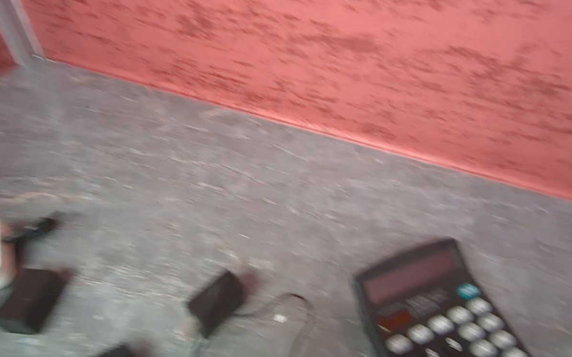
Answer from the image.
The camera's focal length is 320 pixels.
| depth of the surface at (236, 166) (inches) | 17.7 |
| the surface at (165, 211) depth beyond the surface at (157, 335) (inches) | 4.0 |
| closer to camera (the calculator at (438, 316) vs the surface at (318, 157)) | calculator at (438, 316) |
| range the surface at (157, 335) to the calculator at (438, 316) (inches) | 9.8 |
